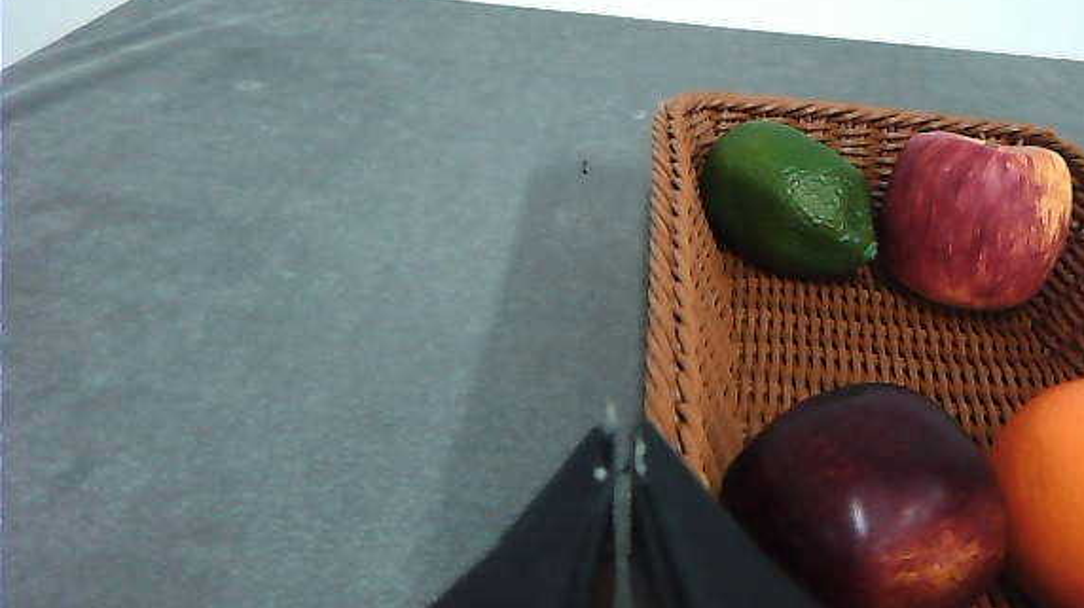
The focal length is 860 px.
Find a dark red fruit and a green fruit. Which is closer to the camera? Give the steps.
Dark red fruit: pixel (868, 502), depth: about 19.6 cm
Green fruit: pixel (789, 197), depth: about 35.0 cm
Depths: 19.6 < 35.0
Answer: dark red fruit
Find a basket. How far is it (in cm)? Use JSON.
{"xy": [690, 304], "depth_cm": 25.6}
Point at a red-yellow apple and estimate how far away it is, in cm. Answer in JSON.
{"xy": [976, 220], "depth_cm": 32.8}
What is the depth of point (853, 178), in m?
0.36
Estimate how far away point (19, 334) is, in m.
0.31
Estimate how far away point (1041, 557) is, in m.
0.21
